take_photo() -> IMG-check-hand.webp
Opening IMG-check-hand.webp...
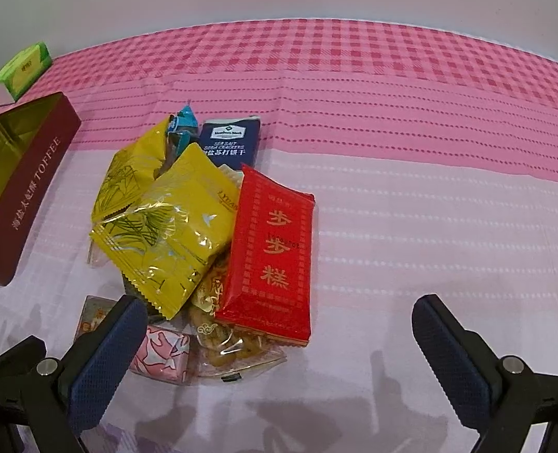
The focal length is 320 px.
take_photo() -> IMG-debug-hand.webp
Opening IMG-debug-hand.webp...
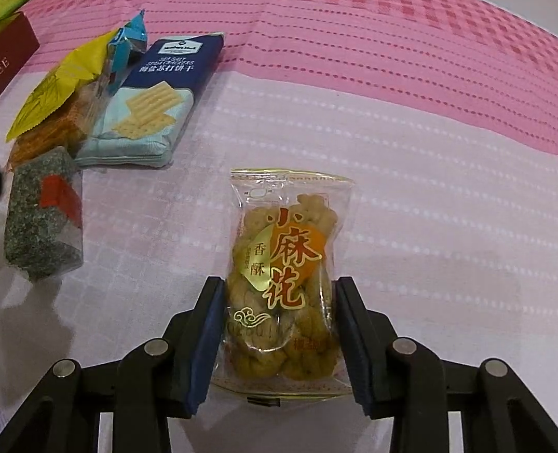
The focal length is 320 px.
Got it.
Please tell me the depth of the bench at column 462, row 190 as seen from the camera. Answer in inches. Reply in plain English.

I'd say 5.9 inches.

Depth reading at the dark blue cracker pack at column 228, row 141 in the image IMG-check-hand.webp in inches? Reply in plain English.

Somewhere near 10.2 inches.

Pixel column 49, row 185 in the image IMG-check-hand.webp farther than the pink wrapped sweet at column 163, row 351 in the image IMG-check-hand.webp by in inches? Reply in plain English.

Around 4.7 inches, I think.

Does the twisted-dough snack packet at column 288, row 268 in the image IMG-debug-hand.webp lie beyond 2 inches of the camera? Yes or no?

Yes.

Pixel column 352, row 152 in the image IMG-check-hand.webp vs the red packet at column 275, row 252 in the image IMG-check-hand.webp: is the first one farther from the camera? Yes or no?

Yes.

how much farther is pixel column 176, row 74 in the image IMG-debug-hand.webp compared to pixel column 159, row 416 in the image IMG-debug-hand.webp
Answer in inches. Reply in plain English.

4.4 inches.

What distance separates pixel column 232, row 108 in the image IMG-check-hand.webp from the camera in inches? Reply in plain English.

I'd say 12.2 inches.

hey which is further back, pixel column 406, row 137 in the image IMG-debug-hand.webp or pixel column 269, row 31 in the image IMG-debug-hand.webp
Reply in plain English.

Pixel column 269, row 31 in the image IMG-debug-hand.webp is the more distant one.

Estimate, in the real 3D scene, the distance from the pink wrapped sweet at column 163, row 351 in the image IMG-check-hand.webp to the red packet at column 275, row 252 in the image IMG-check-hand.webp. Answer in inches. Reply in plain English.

About 3.5 inches apart.

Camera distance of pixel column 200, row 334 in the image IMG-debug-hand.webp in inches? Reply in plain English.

3.3 inches or so.

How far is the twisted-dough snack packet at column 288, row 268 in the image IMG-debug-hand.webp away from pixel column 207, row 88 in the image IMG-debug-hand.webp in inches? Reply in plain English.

5.3 inches or so.

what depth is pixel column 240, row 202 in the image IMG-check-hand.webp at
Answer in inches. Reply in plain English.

Roughly 7.8 inches.

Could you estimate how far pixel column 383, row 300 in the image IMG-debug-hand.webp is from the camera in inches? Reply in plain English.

It's roughly 5.0 inches from the lens.

